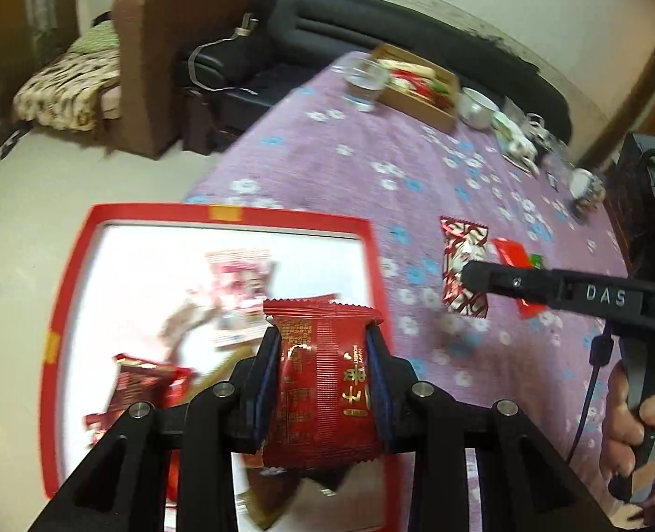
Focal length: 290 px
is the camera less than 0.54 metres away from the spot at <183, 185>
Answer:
Nope.
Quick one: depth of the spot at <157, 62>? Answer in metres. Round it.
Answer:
0.81 metres.
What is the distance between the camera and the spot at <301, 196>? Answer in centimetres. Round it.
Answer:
29 centimetres.
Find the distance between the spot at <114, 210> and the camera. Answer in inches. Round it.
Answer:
8 inches.
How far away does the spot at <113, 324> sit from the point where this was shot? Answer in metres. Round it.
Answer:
0.18 metres.
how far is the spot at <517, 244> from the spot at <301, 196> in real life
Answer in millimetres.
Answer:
299 millimetres.
